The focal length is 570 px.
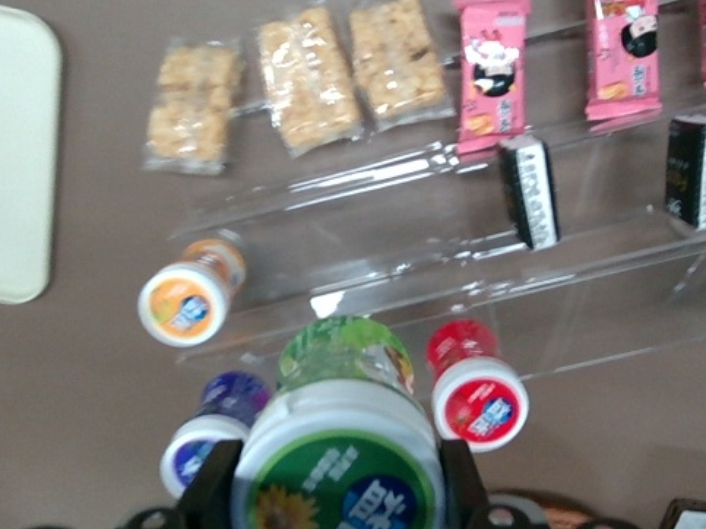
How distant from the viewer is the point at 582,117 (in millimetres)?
496

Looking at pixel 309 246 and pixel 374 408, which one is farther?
pixel 309 246

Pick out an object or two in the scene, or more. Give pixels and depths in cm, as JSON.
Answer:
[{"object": "green gum", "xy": [338, 480], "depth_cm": 13.5}]

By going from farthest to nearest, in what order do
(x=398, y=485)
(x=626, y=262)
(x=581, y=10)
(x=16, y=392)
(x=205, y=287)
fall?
(x=16, y=392)
(x=626, y=262)
(x=581, y=10)
(x=205, y=287)
(x=398, y=485)

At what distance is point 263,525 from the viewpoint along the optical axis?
0.448 feet

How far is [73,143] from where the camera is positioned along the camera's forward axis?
1.720 ft

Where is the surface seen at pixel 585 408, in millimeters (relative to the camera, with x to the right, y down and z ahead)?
(246, 153, 581)

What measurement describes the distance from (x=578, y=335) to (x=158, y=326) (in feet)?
1.26

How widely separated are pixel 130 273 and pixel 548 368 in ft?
1.38

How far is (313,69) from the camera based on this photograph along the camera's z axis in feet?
1.52

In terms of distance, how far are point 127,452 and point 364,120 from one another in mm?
430

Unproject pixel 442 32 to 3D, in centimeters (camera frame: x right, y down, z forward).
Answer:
(7.7, -20.0, 48.3)

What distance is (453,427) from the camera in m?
0.33

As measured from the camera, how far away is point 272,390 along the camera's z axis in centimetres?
42.3

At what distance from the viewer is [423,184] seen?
1.693ft

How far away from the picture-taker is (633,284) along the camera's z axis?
52.0 cm

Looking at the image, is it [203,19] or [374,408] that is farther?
[203,19]

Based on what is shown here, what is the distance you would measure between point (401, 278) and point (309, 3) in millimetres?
257
